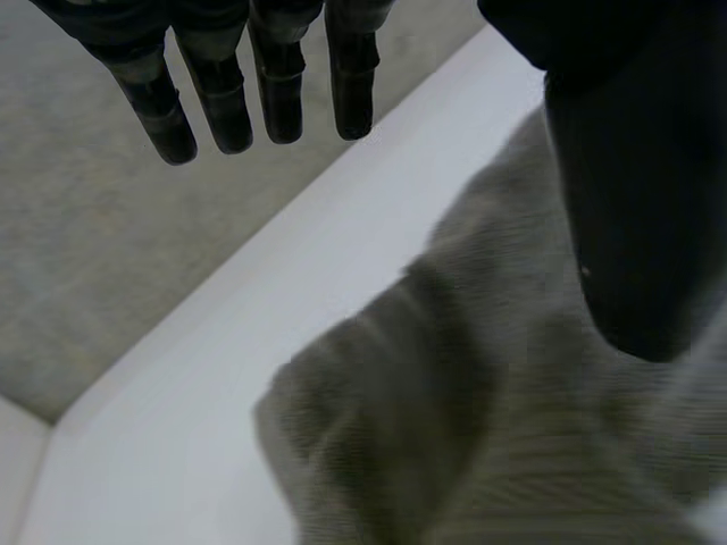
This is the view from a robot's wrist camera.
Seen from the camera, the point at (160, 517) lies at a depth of 316 mm.
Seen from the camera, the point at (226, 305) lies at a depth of 548 mm.
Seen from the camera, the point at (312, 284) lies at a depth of 456 mm.
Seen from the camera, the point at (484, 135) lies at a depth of 471 mm.
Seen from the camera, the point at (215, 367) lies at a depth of 446 mm.
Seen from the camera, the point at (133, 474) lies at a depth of 382 mm.
